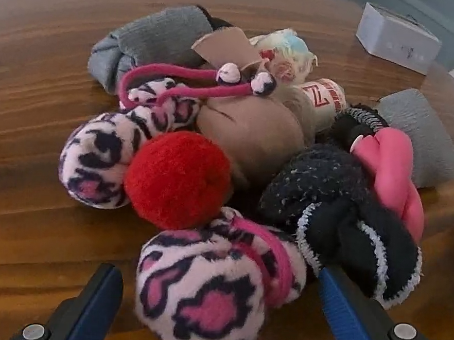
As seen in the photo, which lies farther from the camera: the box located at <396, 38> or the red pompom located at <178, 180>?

The box

